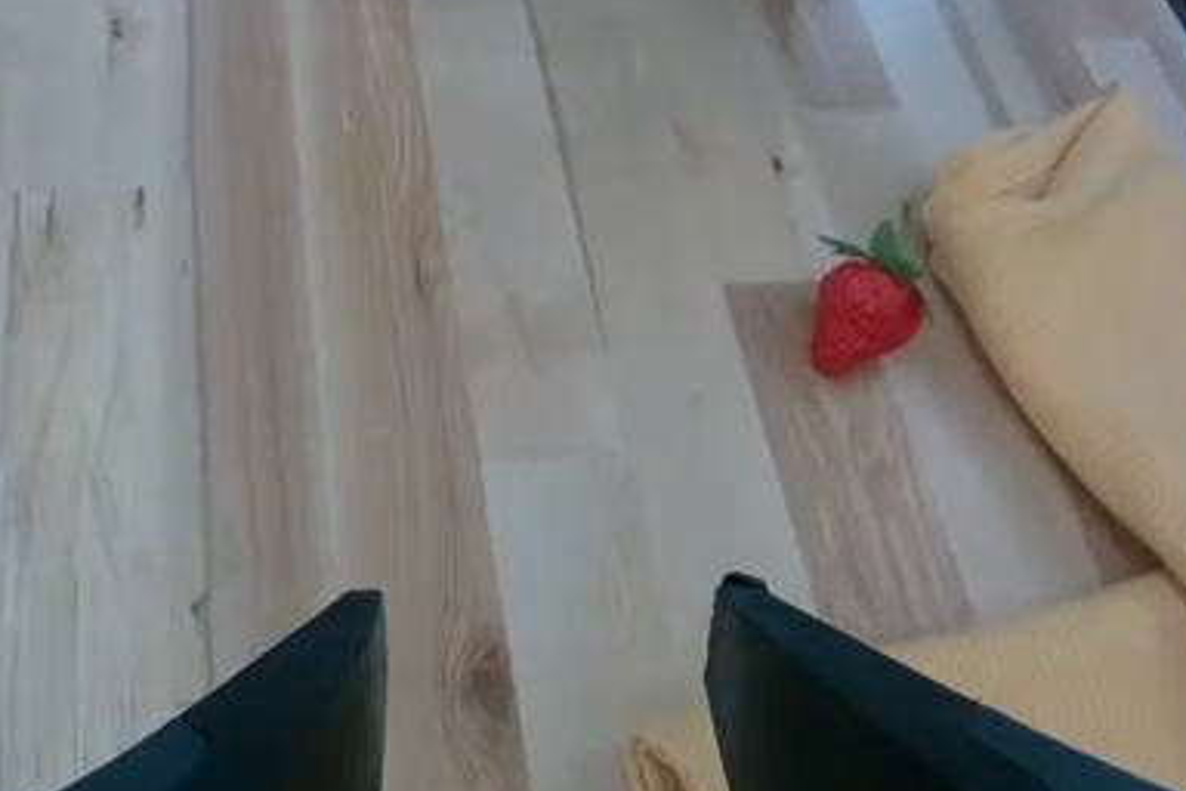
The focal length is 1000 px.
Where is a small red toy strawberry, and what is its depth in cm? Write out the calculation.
Position in the image: (866, 295)
Endpoints: (820, 299), (921, 299)
Size in the image = 921 - 820 = 101 px
Physical size ≈ 2.8 cm
Distance from the camera = focal length × physical size / size in the image = 1000 × 2.8 / 101 = 27.7 cm
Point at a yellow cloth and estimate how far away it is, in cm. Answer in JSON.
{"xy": [1122, 675], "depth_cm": 26.4}
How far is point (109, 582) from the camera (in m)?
0.258
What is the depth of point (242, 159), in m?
0.323
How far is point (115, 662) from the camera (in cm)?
24.9
